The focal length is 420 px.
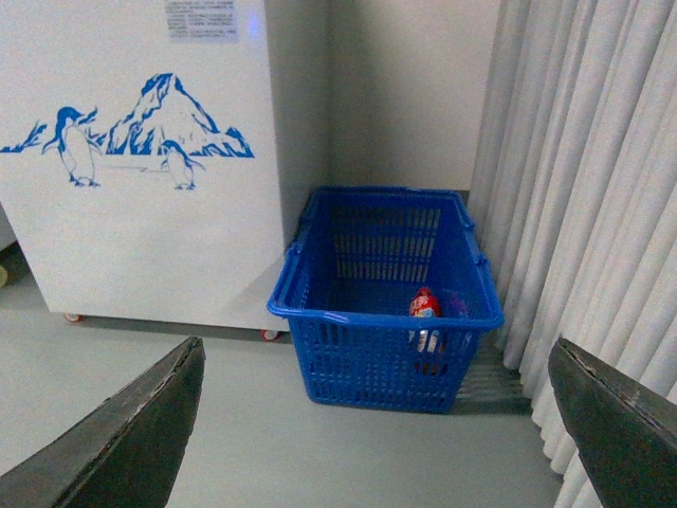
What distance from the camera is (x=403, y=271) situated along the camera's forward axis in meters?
1.009

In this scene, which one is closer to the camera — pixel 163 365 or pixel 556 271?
pixel 163 365

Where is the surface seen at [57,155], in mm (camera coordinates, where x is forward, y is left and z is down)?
(681, 459, -170)

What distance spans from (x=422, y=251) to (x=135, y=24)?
2.280ft

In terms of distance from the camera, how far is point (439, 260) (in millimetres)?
912

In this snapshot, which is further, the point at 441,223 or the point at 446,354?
the point at 441,223

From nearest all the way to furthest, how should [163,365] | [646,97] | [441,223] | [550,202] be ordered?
[163,365]
[646,97]
[550,202]
[441,223]

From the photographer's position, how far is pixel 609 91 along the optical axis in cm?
48.1

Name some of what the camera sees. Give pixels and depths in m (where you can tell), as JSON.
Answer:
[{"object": "drink", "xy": [425, 307], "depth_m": 0.851}, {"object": "basket", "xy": [386, 307]}]

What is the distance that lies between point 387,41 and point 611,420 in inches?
39.02

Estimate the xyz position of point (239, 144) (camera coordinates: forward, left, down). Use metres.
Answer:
(0.655, 0.155, -0.179)

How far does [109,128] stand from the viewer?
0.653 meters

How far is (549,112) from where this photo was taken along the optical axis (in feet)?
2.146

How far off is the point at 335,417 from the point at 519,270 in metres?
0.425

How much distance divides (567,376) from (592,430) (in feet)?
0.039

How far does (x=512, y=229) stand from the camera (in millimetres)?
793

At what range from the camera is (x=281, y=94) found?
2.160ft

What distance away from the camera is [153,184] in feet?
2.292
